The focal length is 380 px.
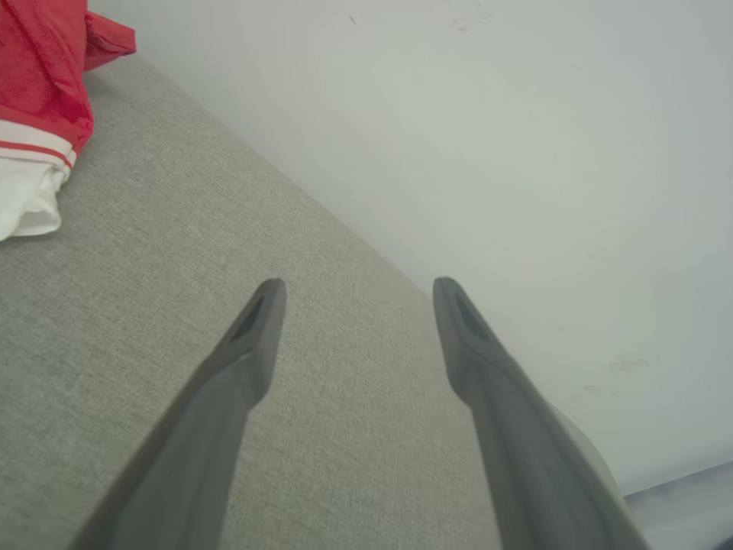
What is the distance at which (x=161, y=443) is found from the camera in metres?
0.06

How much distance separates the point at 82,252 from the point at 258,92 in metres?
0.42

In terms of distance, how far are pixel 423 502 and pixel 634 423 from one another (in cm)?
89.6

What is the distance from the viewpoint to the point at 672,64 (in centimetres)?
48.1

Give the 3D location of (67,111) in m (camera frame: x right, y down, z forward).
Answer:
(-0.188, -0.102, 0.227)

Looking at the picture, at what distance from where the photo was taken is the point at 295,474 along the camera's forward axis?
21.8cm

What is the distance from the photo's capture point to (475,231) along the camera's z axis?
25.19 inches

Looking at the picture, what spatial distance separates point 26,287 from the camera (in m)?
0.18

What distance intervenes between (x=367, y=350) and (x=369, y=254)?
0.15 m

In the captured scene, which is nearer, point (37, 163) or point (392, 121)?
point (37, 163)

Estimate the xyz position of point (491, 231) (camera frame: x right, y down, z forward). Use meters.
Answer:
(0.215, -0.075, 0.639)

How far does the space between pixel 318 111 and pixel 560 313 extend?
58.1 cm

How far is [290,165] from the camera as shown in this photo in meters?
0.60

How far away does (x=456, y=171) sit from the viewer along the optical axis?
23.05 inches

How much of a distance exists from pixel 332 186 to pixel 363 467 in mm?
459

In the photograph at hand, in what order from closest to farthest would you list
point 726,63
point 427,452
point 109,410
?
point 109,410, point 427,452, point 726,63

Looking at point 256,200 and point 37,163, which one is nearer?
point 37,163

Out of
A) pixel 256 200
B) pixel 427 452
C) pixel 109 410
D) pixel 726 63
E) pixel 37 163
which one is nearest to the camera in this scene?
pixel 109 410

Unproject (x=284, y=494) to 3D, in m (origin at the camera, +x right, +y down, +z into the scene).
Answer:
(-0.045, 0.121, 0.208)

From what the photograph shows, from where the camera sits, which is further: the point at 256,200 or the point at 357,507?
the point at 256,200

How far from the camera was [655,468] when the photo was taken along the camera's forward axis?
994 mm

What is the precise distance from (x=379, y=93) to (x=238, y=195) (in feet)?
1.00

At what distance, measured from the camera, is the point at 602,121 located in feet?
1.73
